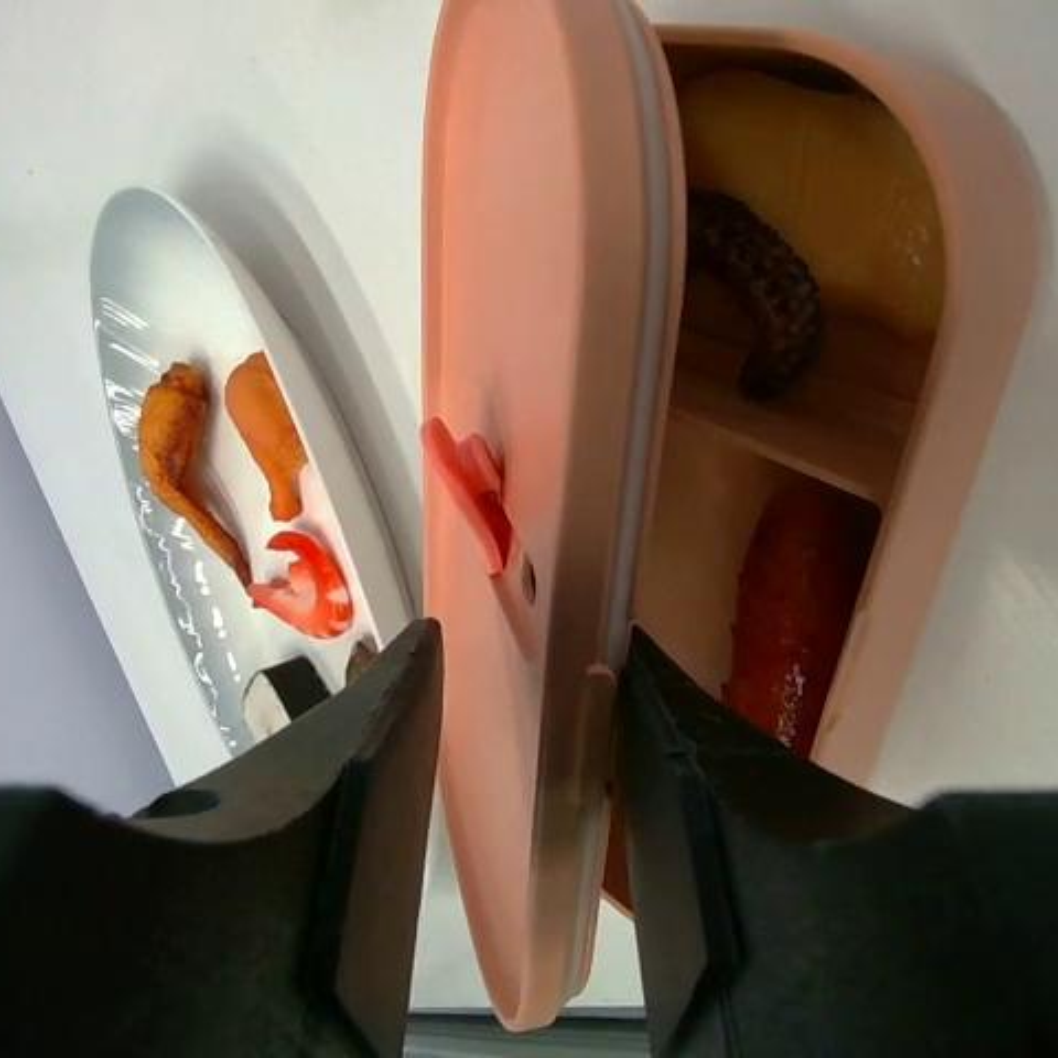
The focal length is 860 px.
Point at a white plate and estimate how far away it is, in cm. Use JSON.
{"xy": [173, 296], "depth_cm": 36.7}
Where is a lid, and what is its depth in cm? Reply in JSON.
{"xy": [554, 177], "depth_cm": 10.8}
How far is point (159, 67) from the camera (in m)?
0.348
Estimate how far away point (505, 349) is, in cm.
13.9
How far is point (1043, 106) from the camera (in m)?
0.138
